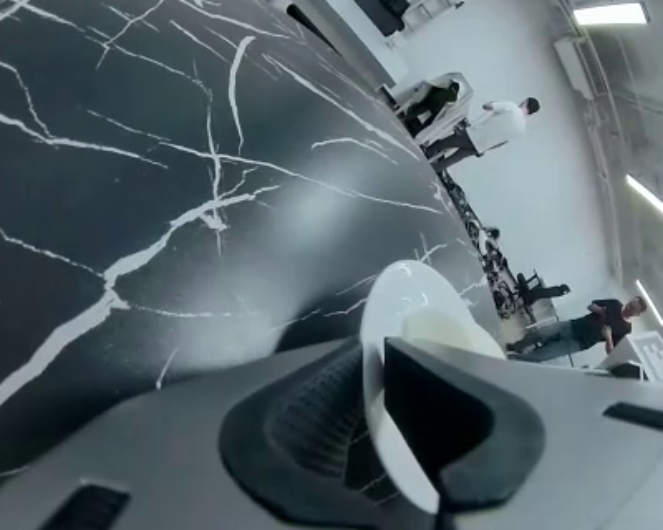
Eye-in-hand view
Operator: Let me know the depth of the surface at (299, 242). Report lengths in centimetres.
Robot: 16.5 cm.
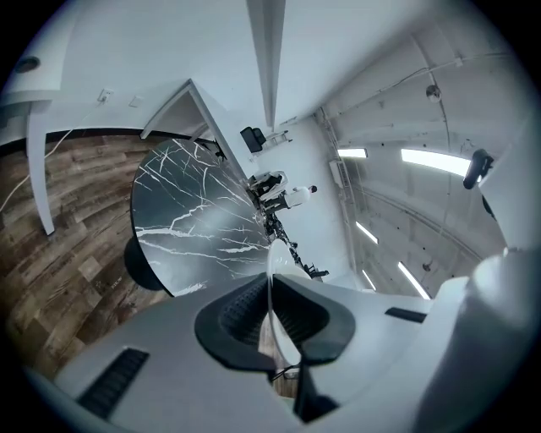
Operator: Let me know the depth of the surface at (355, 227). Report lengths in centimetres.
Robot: 489.3 cm.
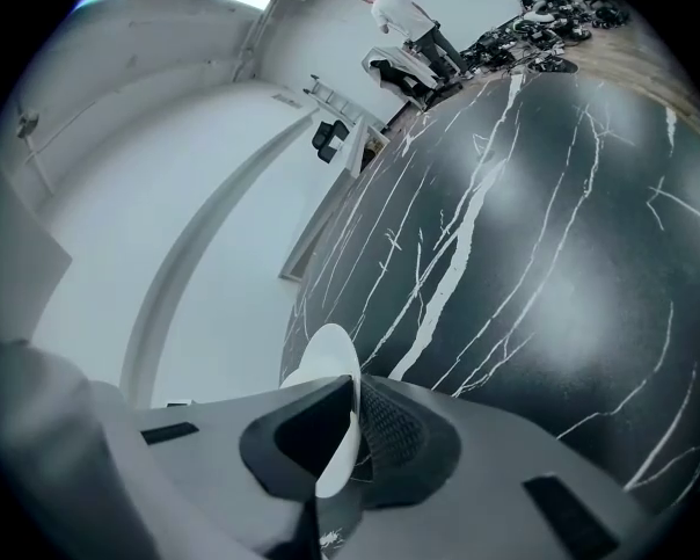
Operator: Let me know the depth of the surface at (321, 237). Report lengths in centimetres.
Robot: 58.5 cm.
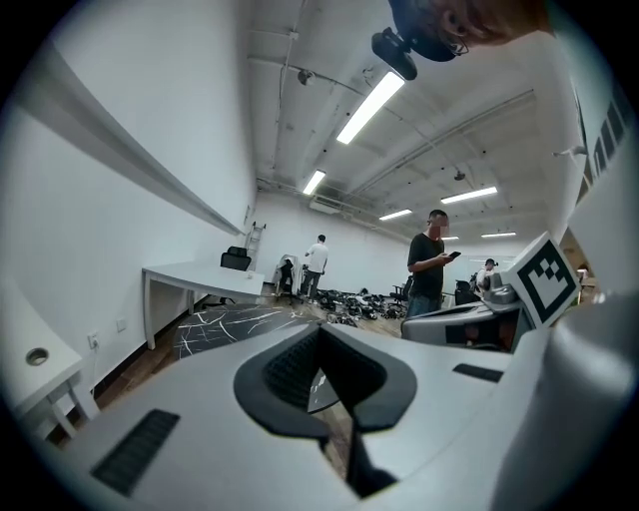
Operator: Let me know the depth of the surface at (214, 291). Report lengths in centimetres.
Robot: 95.2 cm.
